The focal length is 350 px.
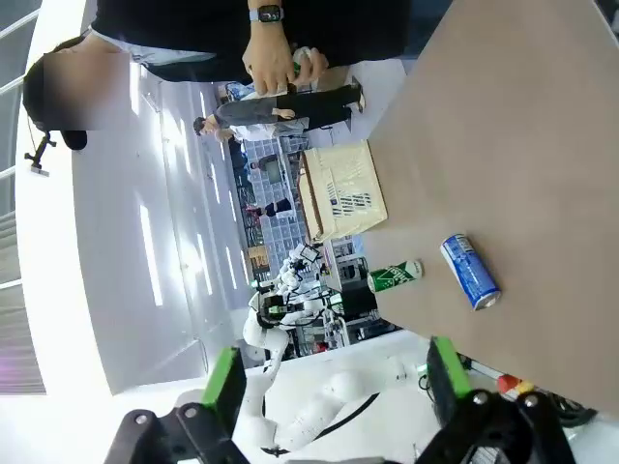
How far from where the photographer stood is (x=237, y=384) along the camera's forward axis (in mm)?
129

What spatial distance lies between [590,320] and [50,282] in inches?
135.89

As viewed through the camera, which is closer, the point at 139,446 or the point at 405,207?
the point at 139,446

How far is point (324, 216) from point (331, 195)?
62 millimetres

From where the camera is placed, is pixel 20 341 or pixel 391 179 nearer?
pixel 391 179

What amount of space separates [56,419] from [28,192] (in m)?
2.159

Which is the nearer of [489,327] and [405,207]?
[489,327]

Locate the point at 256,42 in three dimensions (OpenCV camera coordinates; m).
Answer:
(-0.081, -0.377, 0.578)

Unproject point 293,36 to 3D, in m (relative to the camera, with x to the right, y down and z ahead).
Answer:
(-0.015, -0.456, 0.679)

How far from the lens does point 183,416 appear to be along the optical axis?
0.097m

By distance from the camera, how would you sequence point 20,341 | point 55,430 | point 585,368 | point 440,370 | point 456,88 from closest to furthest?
1. point 440,370
2. point 585,368
3. point 456,88
4. point 55,430
5. point 20,341

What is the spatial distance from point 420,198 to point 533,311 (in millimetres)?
445

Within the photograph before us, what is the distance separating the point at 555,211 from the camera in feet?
1.161

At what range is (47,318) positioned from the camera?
2516mm

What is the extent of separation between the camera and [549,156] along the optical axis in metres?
0.340

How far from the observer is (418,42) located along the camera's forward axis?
0.739 metres

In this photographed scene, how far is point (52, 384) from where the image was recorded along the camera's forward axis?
2.430m

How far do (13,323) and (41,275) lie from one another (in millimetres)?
1674

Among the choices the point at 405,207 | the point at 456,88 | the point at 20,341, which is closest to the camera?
the point at 456,88

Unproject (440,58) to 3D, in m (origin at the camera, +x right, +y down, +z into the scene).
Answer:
(0.246, -0.326, 0.524)

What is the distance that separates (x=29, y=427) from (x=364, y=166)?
373.0 cm

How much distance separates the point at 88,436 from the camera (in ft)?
7.737

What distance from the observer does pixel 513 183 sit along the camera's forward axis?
43.7cm
